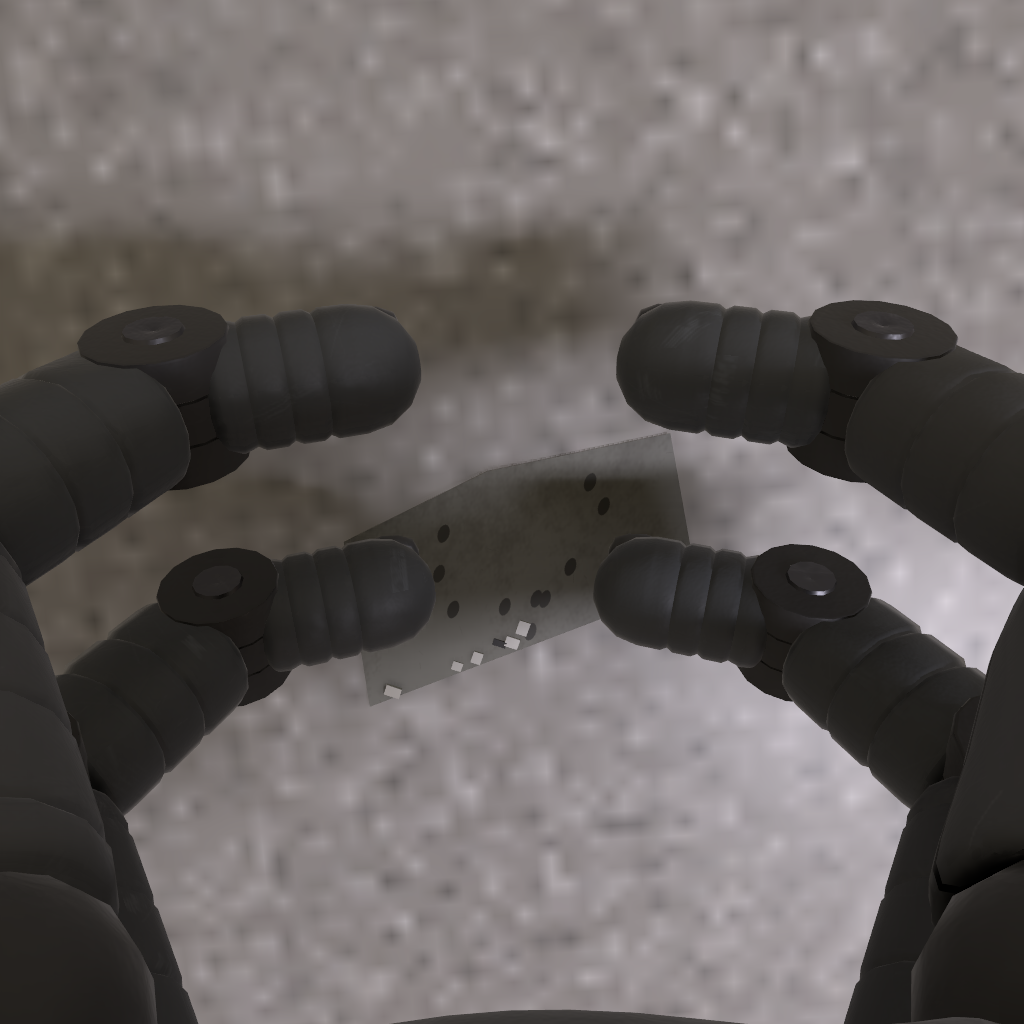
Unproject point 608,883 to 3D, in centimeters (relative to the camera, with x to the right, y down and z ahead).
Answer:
(1.8, 6.8, 16.2)

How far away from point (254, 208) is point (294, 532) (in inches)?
2.10

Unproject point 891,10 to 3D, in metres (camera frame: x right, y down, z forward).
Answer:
(0.060, -0.079, 0.139)

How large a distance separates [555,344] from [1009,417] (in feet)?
0.25

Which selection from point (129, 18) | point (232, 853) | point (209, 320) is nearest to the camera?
point (209, 320)

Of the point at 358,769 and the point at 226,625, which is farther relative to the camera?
the point at 358,769

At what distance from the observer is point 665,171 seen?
0.14 m

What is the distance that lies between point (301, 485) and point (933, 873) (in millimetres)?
116

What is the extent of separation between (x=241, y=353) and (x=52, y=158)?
2.82 inches

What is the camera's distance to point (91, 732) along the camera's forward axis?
100 millimetres

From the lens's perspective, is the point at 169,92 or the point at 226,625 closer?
the point at 226,625

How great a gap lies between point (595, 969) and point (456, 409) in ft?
0.35

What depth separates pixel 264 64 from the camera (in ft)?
0.46

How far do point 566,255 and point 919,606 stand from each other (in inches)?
3.39

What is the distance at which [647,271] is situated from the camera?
0.475ft

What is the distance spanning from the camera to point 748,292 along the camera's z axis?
0.15 metres

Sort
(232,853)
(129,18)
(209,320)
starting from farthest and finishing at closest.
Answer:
(232,853) > (129,18) > (209,320)

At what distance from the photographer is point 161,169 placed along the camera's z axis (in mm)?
141

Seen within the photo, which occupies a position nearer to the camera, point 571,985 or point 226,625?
point 226,625

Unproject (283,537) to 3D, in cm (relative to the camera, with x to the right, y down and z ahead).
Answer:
(-3.9, 0.4, 15.1)

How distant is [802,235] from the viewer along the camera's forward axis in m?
0.14

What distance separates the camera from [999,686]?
63 millimetres

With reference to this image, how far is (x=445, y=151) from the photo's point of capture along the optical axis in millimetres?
142
